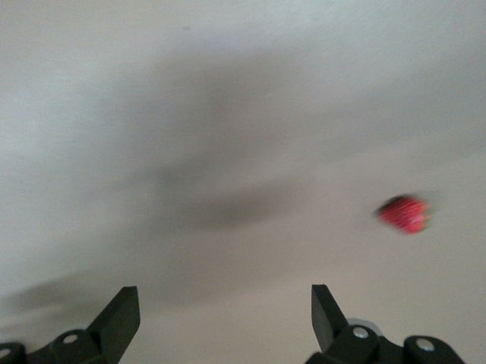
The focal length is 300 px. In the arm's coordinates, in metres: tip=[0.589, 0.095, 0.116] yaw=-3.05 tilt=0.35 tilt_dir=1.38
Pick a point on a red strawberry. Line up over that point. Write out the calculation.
Red strawberry: pixel (405, 211)
Going straight down, the gripper lands at: (244, 190)
Offset right in the picture ≈ 0.140 m
Offset up in the picture ≈ -0.009 m
Picture right, in the arm's axes = (cos(yaw), sin(yaw)) = (cos(-3.05), sin(-3.05)) = (-0.996, -0.091)
Picture up, in the arm's axes = (-sin(yaw), cos(yaw)) = (0.091, -0.996)
Move = offset right · picture right + offset up · picture up = 0.140 · (-0.996, -0.091) + (-0.009) · (0.091, -0.996) = (-0.140, -0.004) m
New position = tip + move = (0.589, 0.095) + (-0.140, -0.004) = (0.449, 0.091) m
Distance to move = √((-0.140)² + (-0.004)²) = 0.140 m
Lined up before moving (within 0.02 m)? 0.140 ≥ 0.02, so no
